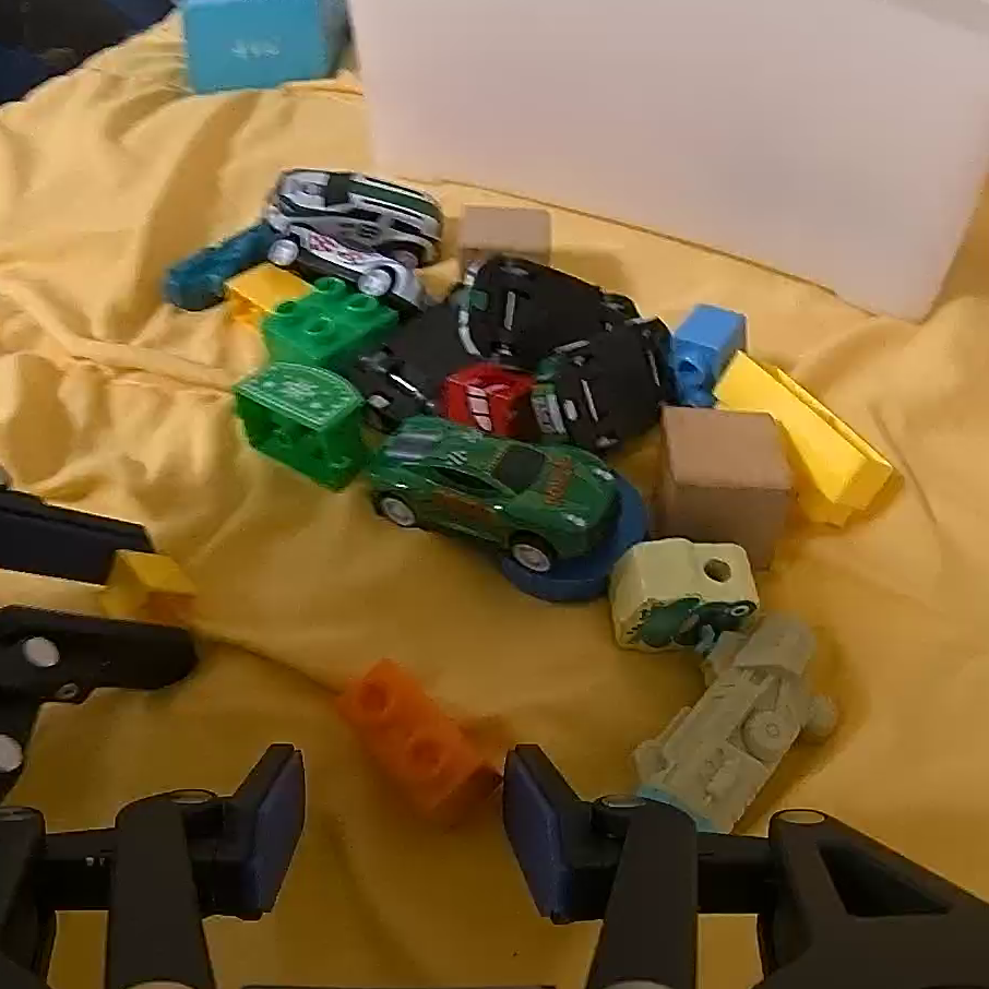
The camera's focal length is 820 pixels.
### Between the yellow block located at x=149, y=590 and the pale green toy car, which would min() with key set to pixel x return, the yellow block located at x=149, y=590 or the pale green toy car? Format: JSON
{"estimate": "the yellow block"}

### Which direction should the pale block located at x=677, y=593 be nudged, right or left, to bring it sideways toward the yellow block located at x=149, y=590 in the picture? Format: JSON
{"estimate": "left"}

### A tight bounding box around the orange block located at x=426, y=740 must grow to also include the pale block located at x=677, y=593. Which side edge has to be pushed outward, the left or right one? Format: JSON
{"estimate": "right"}

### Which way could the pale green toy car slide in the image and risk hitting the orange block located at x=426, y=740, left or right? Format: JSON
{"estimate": "left"}

